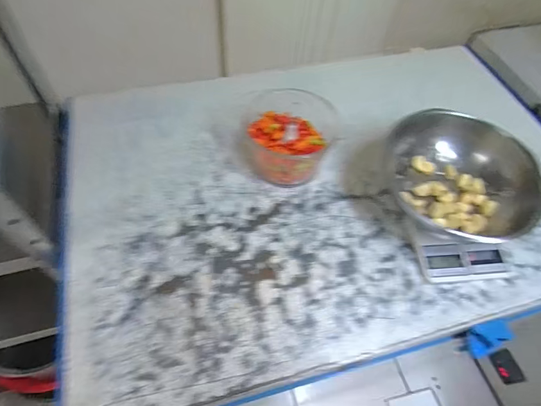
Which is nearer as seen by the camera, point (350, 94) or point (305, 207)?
point (305, 207)

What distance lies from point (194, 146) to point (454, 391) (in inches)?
48.27

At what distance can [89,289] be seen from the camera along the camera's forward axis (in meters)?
0.559

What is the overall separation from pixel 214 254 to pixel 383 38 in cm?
86.4

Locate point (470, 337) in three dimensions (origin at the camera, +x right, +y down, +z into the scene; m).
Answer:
(0.326, 0.220, 0.592)

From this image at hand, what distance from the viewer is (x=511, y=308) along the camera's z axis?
0.604 metres

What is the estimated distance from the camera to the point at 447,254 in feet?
2.008

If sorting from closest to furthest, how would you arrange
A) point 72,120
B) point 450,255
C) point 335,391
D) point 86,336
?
point 86,336 → point 450,255 → point 72,120 → point 335,391

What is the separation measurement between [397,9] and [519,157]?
2.126ft

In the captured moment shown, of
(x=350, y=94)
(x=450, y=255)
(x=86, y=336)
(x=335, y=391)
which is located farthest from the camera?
(x=335, y=391)

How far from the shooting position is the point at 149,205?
0.655 m

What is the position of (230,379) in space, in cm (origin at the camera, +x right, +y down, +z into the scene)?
(-5.7, 25.1, 50.8)

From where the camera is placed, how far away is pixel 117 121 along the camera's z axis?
74.6cm

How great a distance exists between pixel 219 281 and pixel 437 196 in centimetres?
41.0

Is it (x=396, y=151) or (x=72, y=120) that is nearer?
(x=396, y=151)

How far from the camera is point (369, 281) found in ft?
1.972

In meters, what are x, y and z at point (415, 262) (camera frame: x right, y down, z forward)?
(0.250, 0.103, 0.623)

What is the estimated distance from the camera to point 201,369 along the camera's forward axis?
510 mm

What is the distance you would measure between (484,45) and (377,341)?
95.2 cm

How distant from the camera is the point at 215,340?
53.3 cm

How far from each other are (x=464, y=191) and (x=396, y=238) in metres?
0.162

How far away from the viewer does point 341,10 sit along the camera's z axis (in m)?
1.036

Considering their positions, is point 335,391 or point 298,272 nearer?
point 298,272
